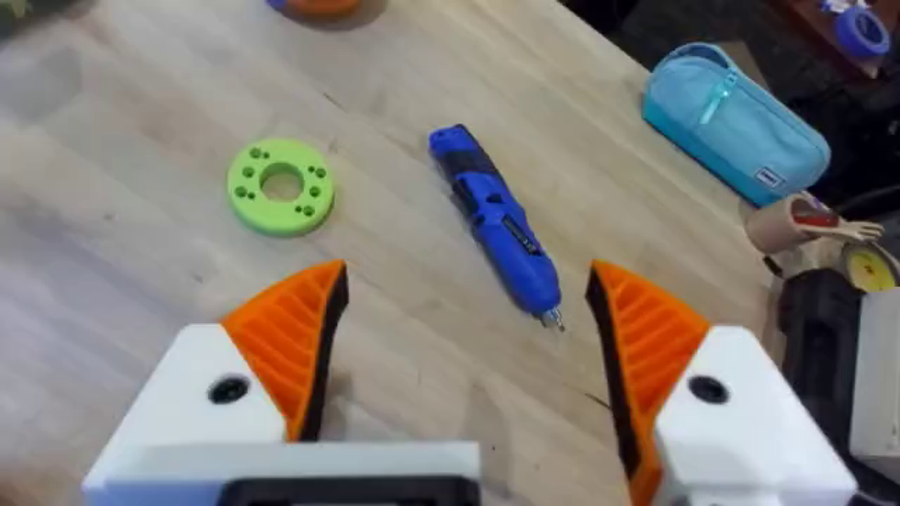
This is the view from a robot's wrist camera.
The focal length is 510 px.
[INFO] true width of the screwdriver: 2 inches
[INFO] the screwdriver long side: 9 inches
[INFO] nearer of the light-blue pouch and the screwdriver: The screwdriver
